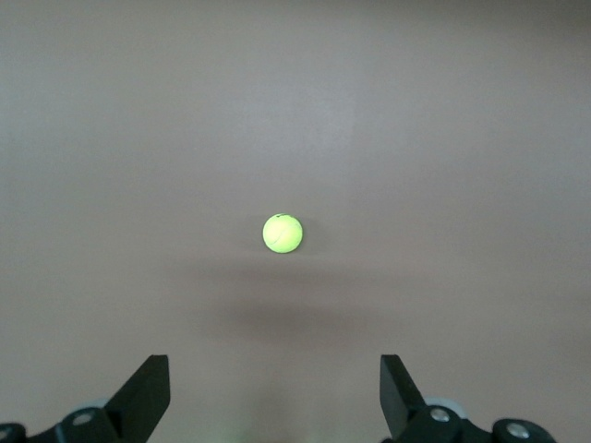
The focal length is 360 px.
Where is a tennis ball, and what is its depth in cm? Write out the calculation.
Position in the image: (282, 230)
Edge pixels: (262, 233), (302, 233)
Size in the image = 302 − 262 = 40 px
Physical size ≈ 6.7 cm
Distance from the camera = focal length × physical size / size in the image = 360 × 6.7 / 40 = 60.3 cm
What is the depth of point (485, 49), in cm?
58.1
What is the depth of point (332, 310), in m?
0.65
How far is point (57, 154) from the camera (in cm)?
62.8
